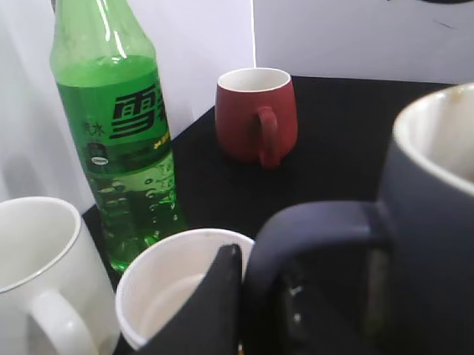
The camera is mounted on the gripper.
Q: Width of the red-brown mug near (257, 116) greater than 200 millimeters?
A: nope
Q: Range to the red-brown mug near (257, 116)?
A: approximately 410 millimeters
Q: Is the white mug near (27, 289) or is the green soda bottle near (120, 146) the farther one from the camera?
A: the green soda bottle
